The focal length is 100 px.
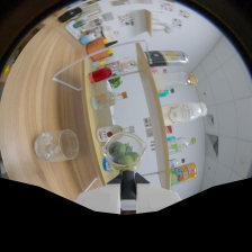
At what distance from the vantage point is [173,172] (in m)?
0.229

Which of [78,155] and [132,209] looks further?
[132,209]

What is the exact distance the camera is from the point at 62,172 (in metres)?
0.254

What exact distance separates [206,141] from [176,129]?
953 millimetres

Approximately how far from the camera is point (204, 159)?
6.065ft

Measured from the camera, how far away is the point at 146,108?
2.008 metres

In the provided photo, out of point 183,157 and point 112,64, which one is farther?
point 183,157

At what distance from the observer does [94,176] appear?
0.454 meters

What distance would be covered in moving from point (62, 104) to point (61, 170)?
0.250 metres

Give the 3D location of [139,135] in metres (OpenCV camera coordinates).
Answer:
(0.271, 0.187, 2.054)

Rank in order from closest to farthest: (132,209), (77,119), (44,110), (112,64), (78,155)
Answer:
(44,110) < (78,155) < (77,119) < (112,64) < (132,209)

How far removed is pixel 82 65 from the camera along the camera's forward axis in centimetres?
22.7

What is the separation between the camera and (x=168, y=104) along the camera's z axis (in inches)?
76.20

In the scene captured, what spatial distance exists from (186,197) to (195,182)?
0.594m

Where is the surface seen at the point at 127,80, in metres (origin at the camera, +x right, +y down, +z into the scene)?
(0.036, -1.042, 2.043)

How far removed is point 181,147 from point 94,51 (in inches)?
31.71

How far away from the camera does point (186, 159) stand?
6.310 ft
